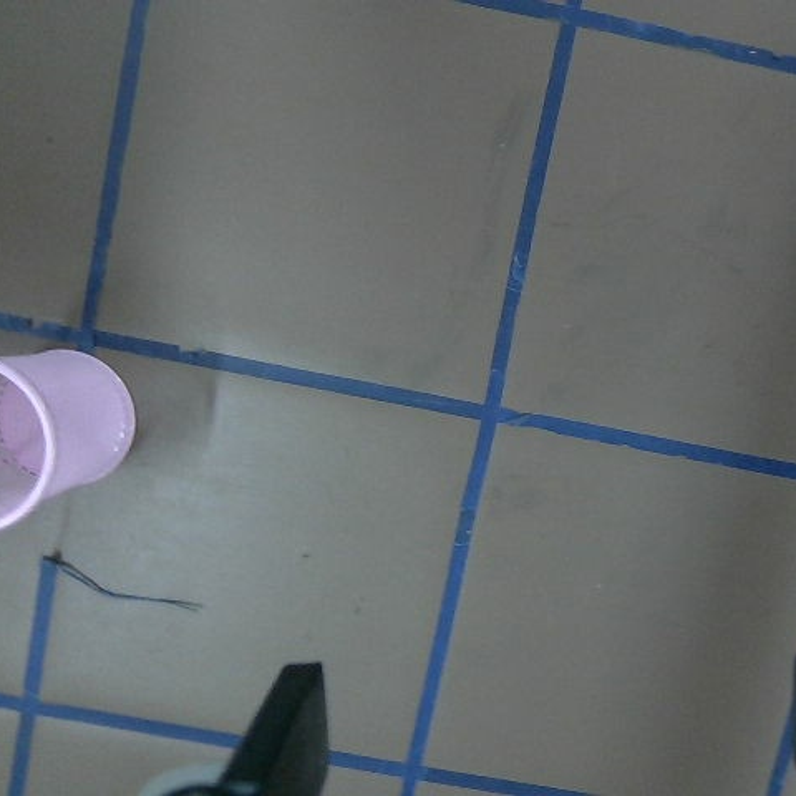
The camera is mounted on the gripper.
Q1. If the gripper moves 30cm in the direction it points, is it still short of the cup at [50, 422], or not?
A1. No

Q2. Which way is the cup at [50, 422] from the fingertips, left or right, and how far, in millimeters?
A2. Left by 227mm

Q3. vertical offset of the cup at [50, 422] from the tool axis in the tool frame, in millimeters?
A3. Up by 23mm

